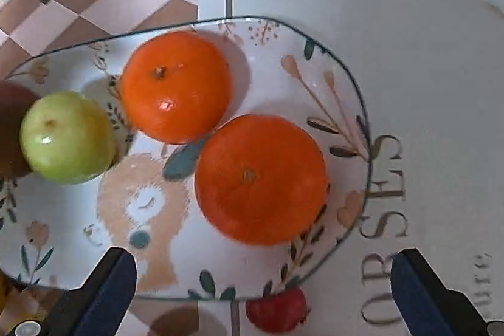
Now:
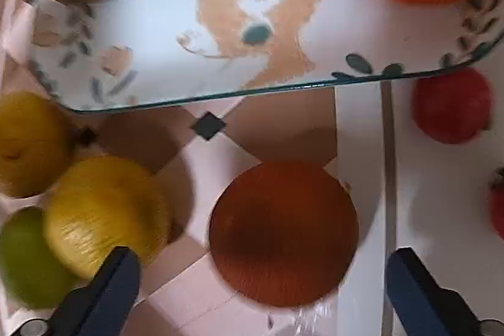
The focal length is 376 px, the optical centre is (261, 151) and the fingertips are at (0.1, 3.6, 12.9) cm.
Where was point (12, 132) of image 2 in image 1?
out of view
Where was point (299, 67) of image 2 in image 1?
[168, 278]
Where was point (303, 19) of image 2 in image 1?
[174, 232]
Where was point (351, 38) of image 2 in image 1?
[205, 255]
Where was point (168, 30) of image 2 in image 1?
[76, 218]
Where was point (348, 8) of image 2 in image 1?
[206, 226]
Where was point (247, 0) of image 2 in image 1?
[133, 207]
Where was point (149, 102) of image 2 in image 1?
[66, 287]
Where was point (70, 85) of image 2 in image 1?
[5, 253]
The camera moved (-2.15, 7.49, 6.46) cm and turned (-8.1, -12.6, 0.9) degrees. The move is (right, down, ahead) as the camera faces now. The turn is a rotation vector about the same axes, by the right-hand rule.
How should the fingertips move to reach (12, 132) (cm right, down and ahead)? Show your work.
Same point in image 1: out of view, so can't triangulate
Depth: about 16.5 cm
Right of the camera: about -13.1 cm
Down from the camera: about -1.0 cm
From the fingertips = (right, down, depth) - fingertips = (-13.1, -1.0, 16.5) - (0.1, 3.6, 12.9) = (-13.2, -4.6, 3.6) cm
Between the fingers? no
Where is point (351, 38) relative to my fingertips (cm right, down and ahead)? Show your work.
Same point in image 1: (205, 255)
Lens distortion: small
With the camera's turn undone = (205, 255) rotated by (8.1, 12.6, -0.9) degrees = (290, 199)
Parallax in y = 199 - 38 = 161 px
Pixels from centre = 199 - 151 = 48 px
Depth = (focal length * move down - pixels from centre * move ahead) / parallax = (376 * 7.49 - 48 * 6.46) / 161 = (2816.24 - 310.08) / 161 = 2506.16 / 161 = 15.6 cm
Right of the camera: about 3.9 cm
Down from the camera: about -4.9 cm
From the fingertips = (right, down, depth) - fingertips = (3.9, -4.9, 15.6) - (0.1, 3.6, 12.9) = (3.8, -8.5, 2.7) cm
Between the fingers? no
